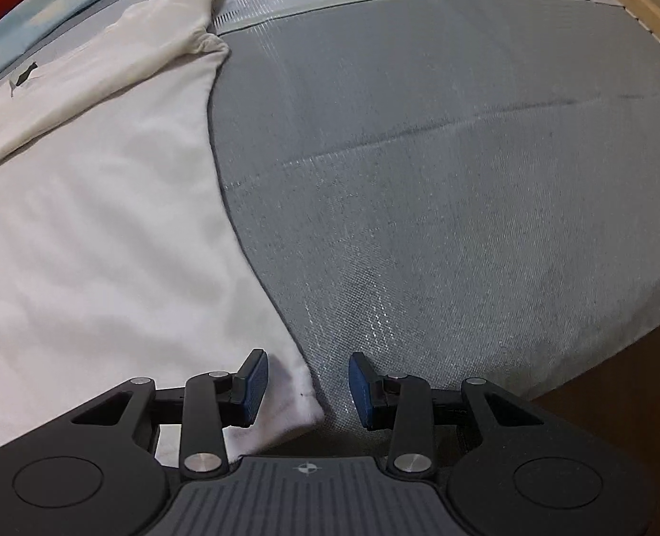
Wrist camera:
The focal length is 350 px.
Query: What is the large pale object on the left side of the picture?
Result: A white cloth or garment
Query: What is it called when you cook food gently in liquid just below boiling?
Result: Simmering
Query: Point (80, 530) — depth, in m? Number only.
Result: 0.032
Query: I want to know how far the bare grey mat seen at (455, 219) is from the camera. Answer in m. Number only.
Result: 0.187
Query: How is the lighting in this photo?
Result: The lighting is soft and somewhat dim, with the lower right corner darker than the rest.
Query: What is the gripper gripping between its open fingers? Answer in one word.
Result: Nothing
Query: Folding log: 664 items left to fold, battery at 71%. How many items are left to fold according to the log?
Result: There are 664 items left to fold.
